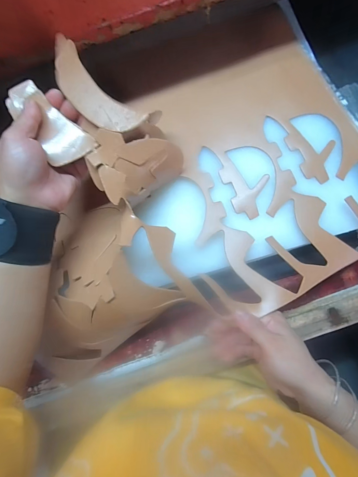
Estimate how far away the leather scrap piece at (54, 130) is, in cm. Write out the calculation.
Edges: (9, 89), (79, 159)
Actual size ≈ 9.7 cm
Size in pixels = √((79 − 9)² + (159 − 89)²) = 99 px
Focal length ≈ 250 px
Depth = focal length × actual size / size in pixels = 250 × 9.7 / 99 = 24.5 cm
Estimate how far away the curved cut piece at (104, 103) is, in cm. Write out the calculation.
Edges: (55, 37), (159, 120)
Actual size ≈ 12.7 cm
Size in pixels = √((159 − 55)² + (120 − 37)²) = 133 px
Depth = focal length × actual size / size in pixels = 250 × 12.7 / 133 = 23.9 cm
